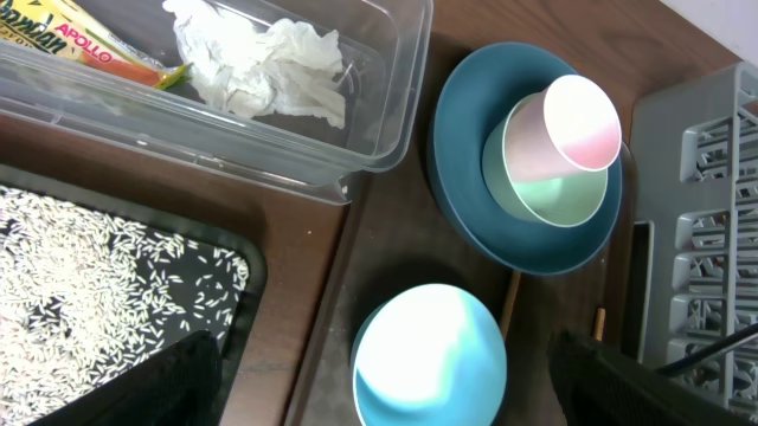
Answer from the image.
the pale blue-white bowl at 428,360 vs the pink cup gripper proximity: pale blue-white bowl
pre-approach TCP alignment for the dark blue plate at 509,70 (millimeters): right: 118, then up: 35
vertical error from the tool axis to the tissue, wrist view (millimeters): up: 43
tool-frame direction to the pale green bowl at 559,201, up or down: down
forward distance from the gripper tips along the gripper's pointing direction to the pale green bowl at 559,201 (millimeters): 242
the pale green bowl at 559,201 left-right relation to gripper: right
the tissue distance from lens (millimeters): 266
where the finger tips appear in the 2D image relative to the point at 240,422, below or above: above
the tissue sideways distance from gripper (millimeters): left: 83
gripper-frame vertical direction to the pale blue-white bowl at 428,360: down
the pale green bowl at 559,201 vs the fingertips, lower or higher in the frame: higher
